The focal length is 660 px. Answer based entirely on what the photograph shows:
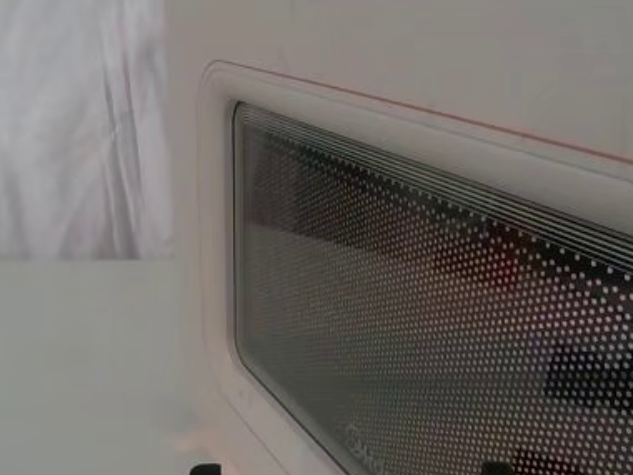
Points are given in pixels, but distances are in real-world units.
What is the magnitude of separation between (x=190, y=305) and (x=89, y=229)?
1.221 ft

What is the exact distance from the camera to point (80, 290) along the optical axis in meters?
0.563

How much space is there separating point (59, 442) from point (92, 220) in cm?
33.9

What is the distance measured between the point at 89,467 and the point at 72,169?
14.86 inches

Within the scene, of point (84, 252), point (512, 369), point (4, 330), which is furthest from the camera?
point (84, 252)

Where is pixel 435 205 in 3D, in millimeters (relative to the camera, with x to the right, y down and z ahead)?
(34, -9, 190)

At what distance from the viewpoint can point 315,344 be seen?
26.1cm

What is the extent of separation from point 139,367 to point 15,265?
9.04 inches

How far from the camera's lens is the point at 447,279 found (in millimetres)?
191

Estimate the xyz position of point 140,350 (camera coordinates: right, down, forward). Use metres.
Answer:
(-0.127, 0.082, 0.473)

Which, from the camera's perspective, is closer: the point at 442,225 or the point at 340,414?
the point at 442,225

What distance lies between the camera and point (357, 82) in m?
0.202

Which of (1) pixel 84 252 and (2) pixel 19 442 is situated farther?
(1) pixel 84 252

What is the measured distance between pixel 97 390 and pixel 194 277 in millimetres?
143

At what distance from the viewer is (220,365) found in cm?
33.8

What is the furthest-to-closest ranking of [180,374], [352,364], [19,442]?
1. [180,374]
2. [19,442]
3. [352,364]

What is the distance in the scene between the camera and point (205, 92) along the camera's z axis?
0.291 metres

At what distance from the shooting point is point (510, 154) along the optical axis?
0.167 meters

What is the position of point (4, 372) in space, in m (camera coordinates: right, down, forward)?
(-0.214, 0.093, 0.447)

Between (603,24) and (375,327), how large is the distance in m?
0.124

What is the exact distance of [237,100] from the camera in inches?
10.90

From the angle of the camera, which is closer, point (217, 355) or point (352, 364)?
point (352, 364)

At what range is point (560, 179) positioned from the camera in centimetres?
15.9
